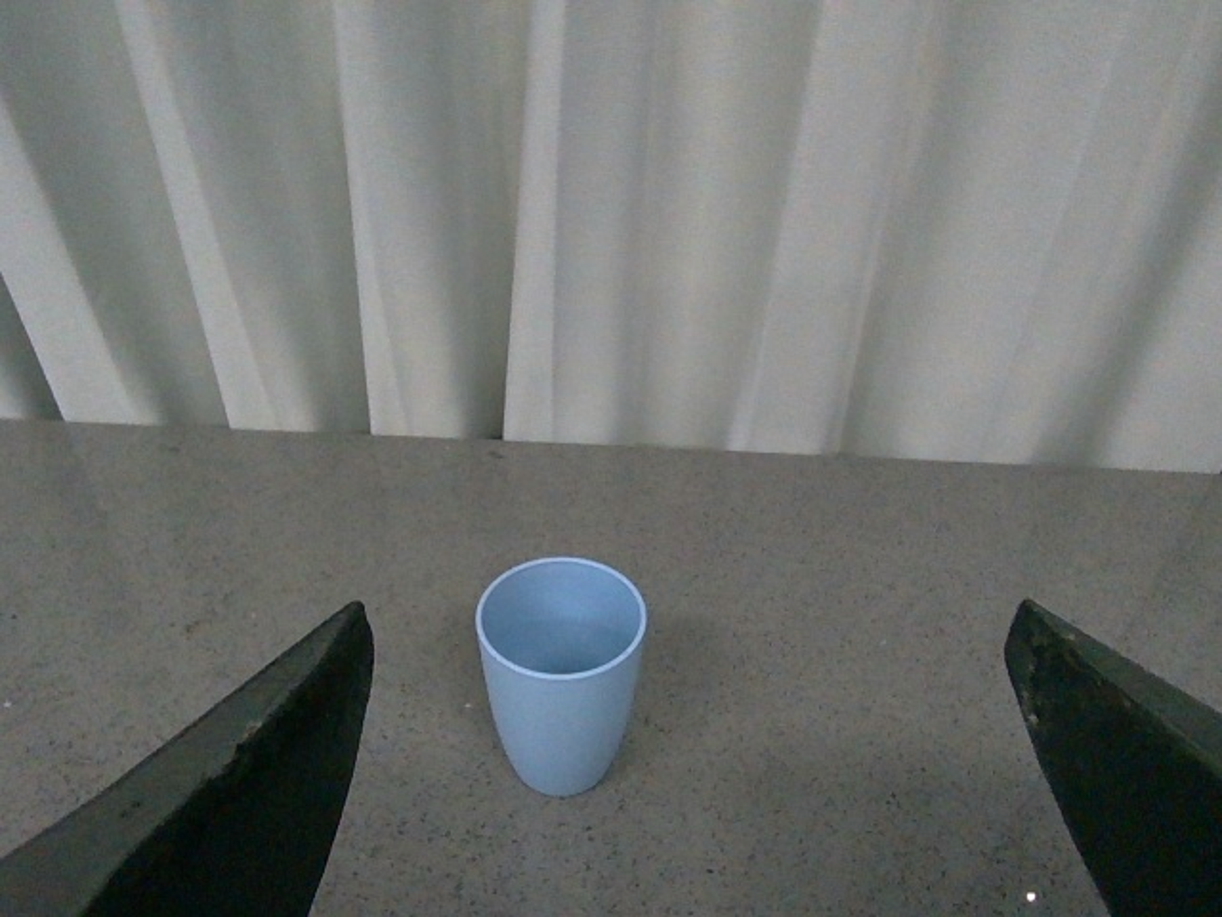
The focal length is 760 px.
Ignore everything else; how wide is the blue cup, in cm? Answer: 6.7cm
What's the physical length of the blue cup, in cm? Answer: 11.7cm
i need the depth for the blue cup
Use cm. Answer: 40.1cm
